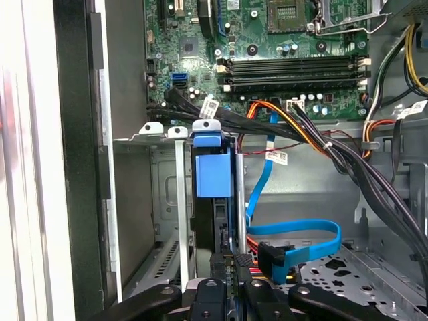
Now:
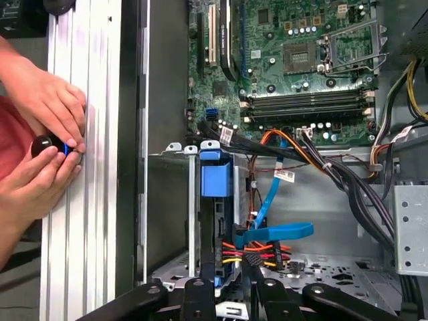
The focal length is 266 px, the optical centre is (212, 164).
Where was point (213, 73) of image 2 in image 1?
[179, 26]
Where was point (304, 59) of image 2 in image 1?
[292, 15]
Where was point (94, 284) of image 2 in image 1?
[33, 297]
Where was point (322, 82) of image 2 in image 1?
[311, 45]
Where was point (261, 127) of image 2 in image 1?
[242, 98]
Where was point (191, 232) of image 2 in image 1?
[182, 245]
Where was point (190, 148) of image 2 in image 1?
[177, 130]
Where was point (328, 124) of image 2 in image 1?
[319, 96]
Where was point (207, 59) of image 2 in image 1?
[172, 6]
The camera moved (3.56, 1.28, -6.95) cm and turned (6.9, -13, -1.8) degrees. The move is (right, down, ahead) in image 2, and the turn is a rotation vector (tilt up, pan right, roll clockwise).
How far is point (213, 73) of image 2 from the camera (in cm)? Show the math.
Same point in image 1: (179, 26)
Lens distortion: small
Without the rotation = (179, 26) rotated by (-6.9, 13, 1.8) degrees = (243, 65)
Parallax in x = 243 - 213 = 30 px
Pixels from centre = 243 - 212 = 31 px
Depth = (focal length · move right - pixels from centre · move ahead) / parallax = (266 · 3.56 - 31 · (-6.95)) / 30 = (946.96 - (-215.45)) / 30 = 1162.41 / 30 = 38.7 cm
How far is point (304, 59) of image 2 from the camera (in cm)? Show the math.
Same point in image 1: (292, 15)
Lens distortion: small
Without the rotation = (292, 15) rotated by (-6.9, 13, 1.8) degrees = (361, 46)
Parallax in x = 361 - 304 = 57 px
Pixels from centre = 361 - 212 = 149 px
Depth = (focal length · move right - pixels from centre · move ahead) / parallax = (266 · 3.56 - 149 · (-6.95)) / 57 = (946.96 - (-1035.55)) / 57 = 1982.51 / 57 = 34.8 cm
